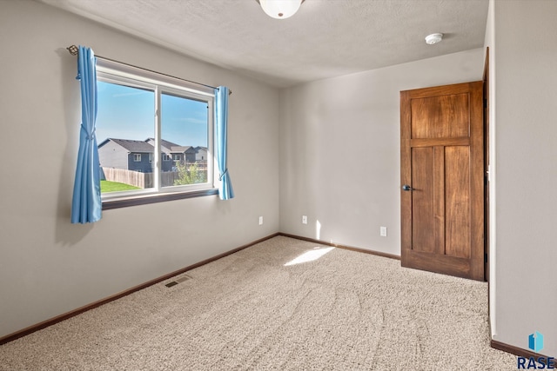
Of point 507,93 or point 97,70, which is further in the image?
point 97,70

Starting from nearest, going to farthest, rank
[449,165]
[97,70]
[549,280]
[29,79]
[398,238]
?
[549,280] < [29,79] < [97,70] < [449,165] < [398,238]

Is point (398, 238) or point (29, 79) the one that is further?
point (398, 238)

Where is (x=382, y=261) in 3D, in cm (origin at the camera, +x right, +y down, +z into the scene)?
(132, 96, 361)

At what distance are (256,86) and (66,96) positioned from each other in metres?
2.50

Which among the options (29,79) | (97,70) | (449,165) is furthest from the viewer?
(449,165)

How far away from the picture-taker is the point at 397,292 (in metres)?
2.75

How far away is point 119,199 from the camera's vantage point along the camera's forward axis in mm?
2707

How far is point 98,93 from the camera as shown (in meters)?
2.60

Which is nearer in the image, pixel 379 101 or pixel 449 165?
pixel 449 165

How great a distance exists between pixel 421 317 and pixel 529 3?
7.46 ft

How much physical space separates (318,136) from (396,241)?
1.84 meters

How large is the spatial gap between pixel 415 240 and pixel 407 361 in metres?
1.77

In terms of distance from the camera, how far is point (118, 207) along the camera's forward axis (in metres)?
2.67

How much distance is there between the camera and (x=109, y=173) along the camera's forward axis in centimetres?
271

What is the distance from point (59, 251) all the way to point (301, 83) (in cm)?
367

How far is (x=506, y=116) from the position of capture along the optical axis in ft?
5.96

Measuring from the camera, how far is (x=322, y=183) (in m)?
4.32

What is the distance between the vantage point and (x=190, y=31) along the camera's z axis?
2.64m

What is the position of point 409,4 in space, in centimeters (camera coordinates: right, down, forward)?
(101, -139, 220)

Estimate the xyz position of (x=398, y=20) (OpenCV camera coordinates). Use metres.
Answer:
(1.02, -1.41, 2.44)

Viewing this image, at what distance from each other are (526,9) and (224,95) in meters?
2.85

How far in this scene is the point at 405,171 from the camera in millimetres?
3354
